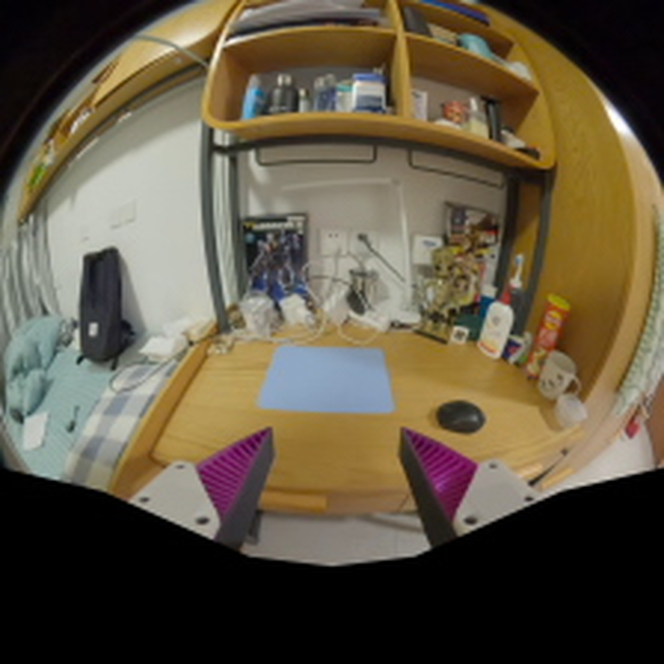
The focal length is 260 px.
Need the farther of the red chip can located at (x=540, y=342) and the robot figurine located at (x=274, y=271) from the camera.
The robot figurine.
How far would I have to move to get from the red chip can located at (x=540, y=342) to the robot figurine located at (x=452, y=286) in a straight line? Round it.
34 centimeters.
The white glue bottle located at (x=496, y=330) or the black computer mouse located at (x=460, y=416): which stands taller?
The white glue bottle.
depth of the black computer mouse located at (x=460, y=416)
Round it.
40 centimeters.
